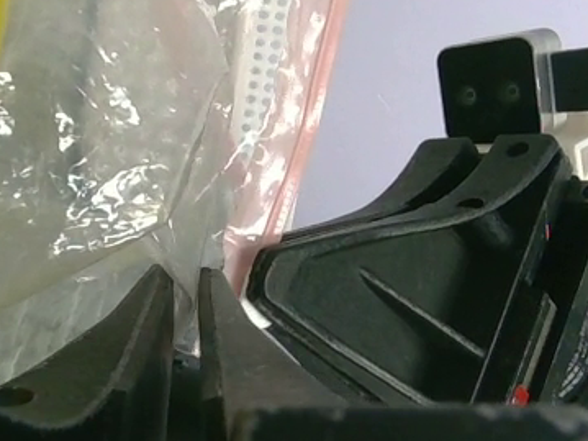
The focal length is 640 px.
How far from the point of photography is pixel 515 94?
256 millimetres

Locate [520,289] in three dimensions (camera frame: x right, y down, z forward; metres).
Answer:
(0.068, 0.021, 0.204)

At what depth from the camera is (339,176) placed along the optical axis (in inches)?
29.84

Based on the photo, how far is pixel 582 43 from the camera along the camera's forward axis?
71.3 cm

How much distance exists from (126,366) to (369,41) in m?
0.704

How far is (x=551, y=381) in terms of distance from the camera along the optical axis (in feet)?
0.656

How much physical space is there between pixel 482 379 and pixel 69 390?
147mm

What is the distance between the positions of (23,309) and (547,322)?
21.7 centimetres

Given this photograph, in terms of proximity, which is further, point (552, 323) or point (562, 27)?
point (562, 27)

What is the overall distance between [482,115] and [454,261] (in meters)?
0.086

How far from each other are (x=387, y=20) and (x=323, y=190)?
20.6cm

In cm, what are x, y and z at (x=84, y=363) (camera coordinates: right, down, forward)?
(-2.9, 1.9, 8.5)

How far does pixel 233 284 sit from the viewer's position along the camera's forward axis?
0.523 feet

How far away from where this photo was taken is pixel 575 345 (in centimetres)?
21.0

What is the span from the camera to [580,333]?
0.691 ft

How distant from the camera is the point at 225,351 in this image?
9.2cm

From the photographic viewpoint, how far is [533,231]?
20.8cm

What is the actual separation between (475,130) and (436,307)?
98mm

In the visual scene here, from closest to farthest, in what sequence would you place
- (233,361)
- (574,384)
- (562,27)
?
(233,361), (574,384), (562,27)

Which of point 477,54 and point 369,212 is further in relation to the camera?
point 477,54

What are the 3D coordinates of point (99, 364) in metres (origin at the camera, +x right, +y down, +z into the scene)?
(-0.026, 0.019, 0.084)

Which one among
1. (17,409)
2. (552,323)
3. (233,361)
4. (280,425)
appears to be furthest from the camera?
(552,323)
